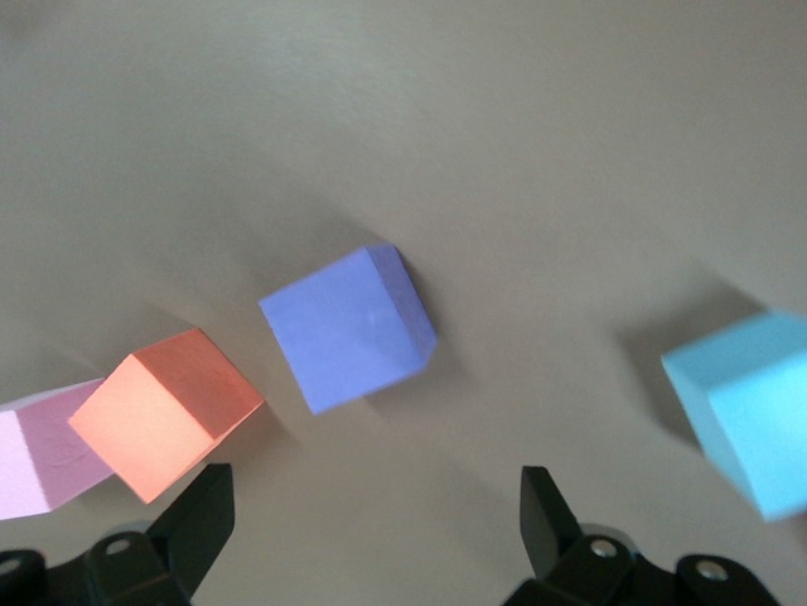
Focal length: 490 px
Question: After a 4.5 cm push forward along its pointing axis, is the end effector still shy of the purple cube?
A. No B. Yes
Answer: B

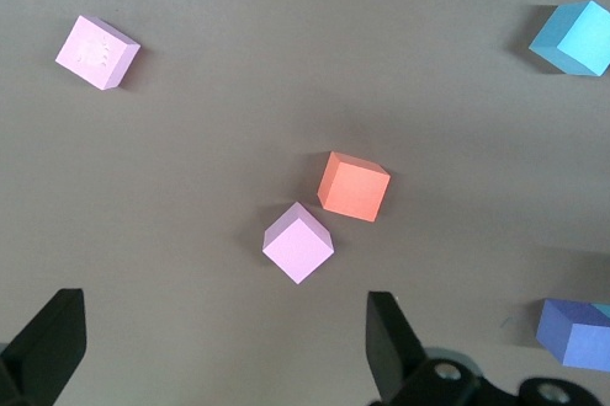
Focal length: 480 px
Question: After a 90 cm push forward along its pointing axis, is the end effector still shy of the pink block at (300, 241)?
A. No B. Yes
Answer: A

